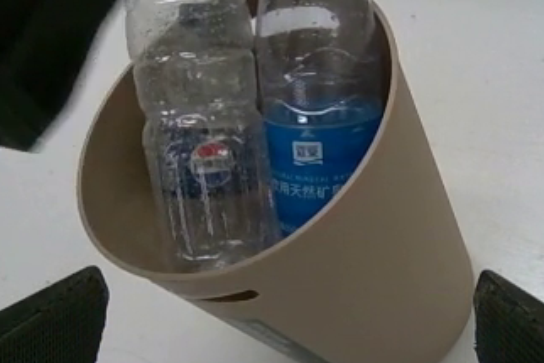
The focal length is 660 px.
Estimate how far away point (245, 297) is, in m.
0.33
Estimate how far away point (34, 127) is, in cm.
20.3
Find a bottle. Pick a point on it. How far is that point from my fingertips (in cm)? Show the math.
Where the fingertips would meet: at (288, 283), depth: about 14.9 cm
Bottle: at (190, 21), depth: about 31.5 cm
Forward = object depth - fingertip depth = 31.5 - 14.9 = 16.6 cm
Right of the fingertips: about -5.4 cm
Down from the fingertips: about -10.6 cm
Distance = sqrt(forward^2 + right^2 + down^2) = sqrt(16.6^2 + (-5.4)^2 + (-10.6)^2) = 20.4 cm
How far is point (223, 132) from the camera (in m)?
0.33
